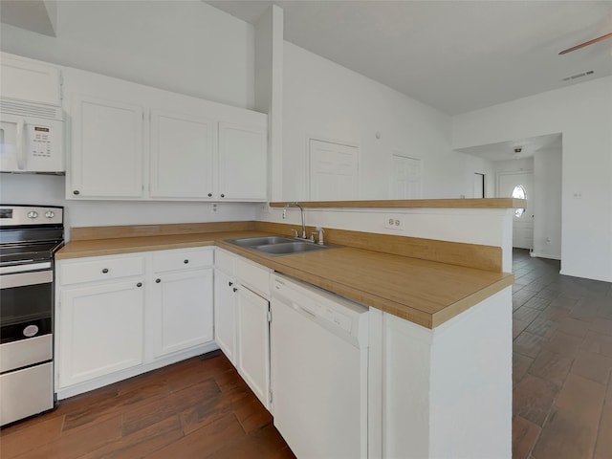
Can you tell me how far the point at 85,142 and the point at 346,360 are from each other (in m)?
2.21

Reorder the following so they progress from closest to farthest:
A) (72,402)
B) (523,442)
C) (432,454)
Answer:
(432,454)
(523,442)
(72,402)

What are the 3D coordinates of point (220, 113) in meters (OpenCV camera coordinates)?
(-0.76, -1.03, 2.45)

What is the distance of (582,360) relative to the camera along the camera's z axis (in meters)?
2.04

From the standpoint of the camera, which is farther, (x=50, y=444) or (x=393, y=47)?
(x=393, y=47)

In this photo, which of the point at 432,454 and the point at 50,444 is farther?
the point at 50,444

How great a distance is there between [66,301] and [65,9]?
2.22m

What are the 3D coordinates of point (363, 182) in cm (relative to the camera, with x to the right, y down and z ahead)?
(90, -74, 427)

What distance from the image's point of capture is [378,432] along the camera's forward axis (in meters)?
0.87

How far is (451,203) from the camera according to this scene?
4.11ft

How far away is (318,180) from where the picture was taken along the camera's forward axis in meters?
3.72

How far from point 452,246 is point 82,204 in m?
2.64

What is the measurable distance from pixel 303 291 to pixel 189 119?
1.93 meters

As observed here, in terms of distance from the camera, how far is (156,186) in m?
2.20

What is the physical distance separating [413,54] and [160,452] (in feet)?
15.4

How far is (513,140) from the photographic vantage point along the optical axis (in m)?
5.15

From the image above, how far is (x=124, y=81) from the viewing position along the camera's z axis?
80.0 inches

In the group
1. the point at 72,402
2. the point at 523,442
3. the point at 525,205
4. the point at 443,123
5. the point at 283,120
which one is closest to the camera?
the point at 525,205

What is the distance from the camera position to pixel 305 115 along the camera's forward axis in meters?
3.55

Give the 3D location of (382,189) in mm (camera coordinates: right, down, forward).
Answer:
(1265, -660, 4574)

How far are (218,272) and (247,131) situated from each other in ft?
4.52

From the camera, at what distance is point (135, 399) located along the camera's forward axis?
5.57 feet

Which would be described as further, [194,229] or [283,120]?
[283,120]
